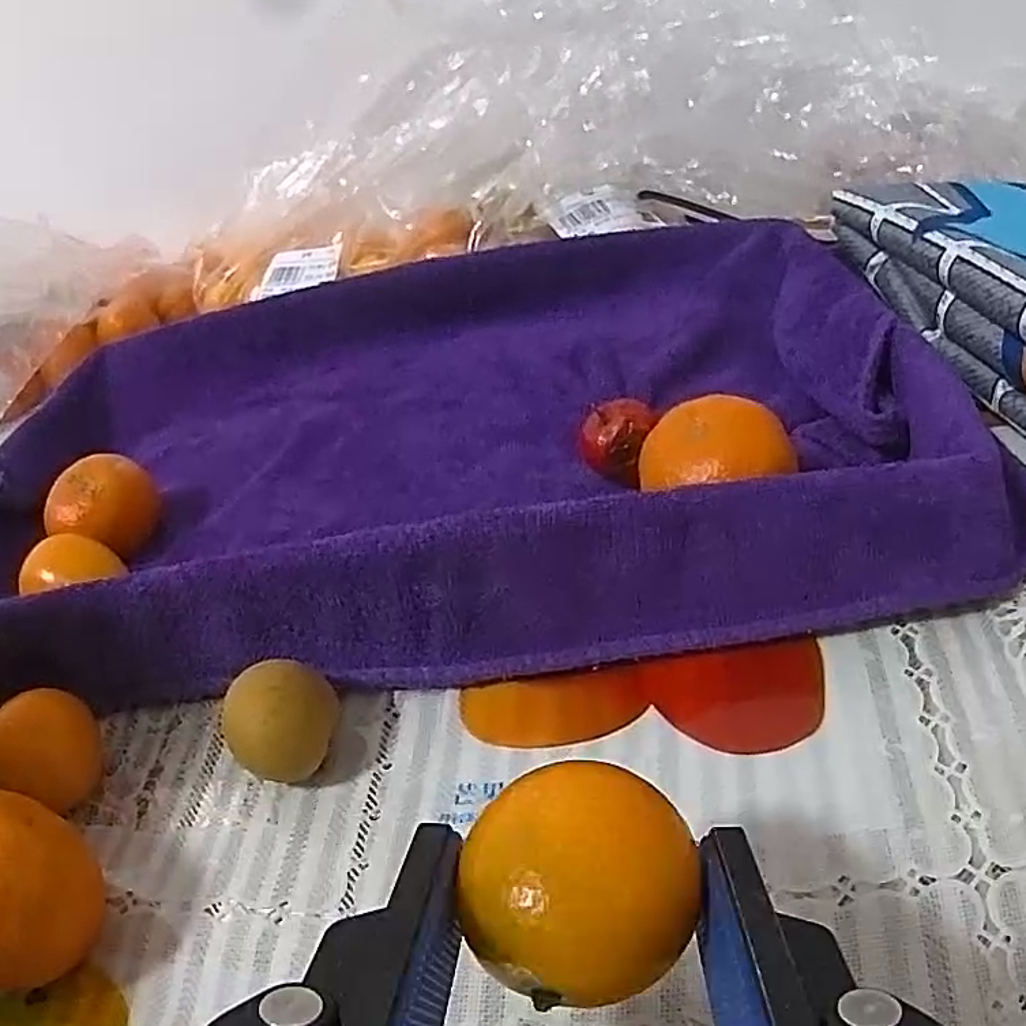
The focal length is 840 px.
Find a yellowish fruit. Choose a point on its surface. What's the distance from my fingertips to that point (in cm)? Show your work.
Where the fingertips would meet: at (587, 867), depth ≈ 12.9 cm
Yellowish fruit: at (280, 709), depth ≈ 17.0 cm
Forward = object depth − fingertip depth = 17.0 − 12.9 = 4.1 cm
Right of the fingertips ≈ -6.5 cm
Down from the fingertips ≈ -2.1 cm
Total distance = √(forward² + right² + down²) = √(4.1² + (-6.5)² + (-2.1)²) = 8.0 cm
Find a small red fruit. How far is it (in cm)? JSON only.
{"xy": [613, 432], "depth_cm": 22.8}
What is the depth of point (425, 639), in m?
0.189
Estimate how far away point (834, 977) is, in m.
0.081
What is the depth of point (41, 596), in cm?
18.8
